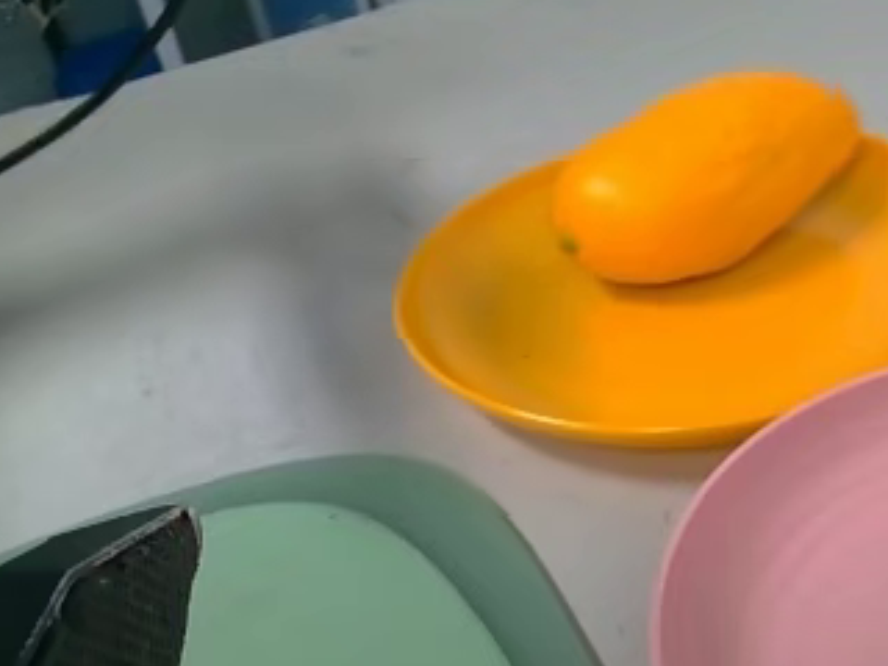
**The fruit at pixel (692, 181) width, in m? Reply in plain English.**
Edge to edge, the fruit at pixel (692, 181) spans 0.059 m.

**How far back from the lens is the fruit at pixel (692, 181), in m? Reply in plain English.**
The depth of the fruit at pixel (692, 181) is 0.349 m.

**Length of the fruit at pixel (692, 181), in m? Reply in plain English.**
The longest side of the fruit at pixel (692, 181) is approximately 0.106 m.

